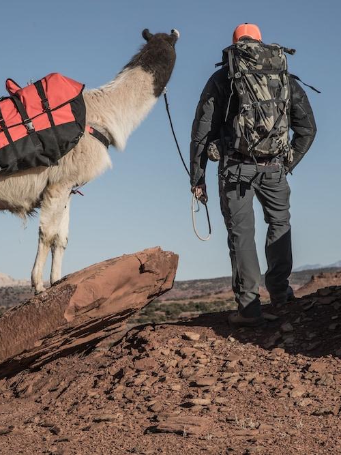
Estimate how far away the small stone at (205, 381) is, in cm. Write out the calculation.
Endpoints: (195, 382), (216, 381)
Actual size ~ 18.7 cm
Size in the image = sqrt((216 - 195)**2 + (382 - 381)**2) = 21 px
Focal length ~ 640 px
Distance from the camera = focal length * actual size / size in the image = 640 * 18.7 / 21 = 569.9 cm
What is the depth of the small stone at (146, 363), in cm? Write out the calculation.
Endpoints: (133, 365), (157, 363)
Actual size ~ 22.4 cm
Size in the image = sqrt((157 - 133)**2 + (365 - 363)**2) = 24 px
Distance from the camera = focal length * actual size / size in the image = 640 * 22.4 / 24 = 597.3 cm
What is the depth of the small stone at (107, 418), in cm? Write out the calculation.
Endpoints: (92, 419), (119, 417)
Actual size ~ 21.0 cm
Size in the image = sqrt((119 - 92)**2 + (419 - 417)**2) = 27 px
Distance from the camera = focal length * actual size / size in the image = 640 * 21.0 / 27 = 497.8 cm
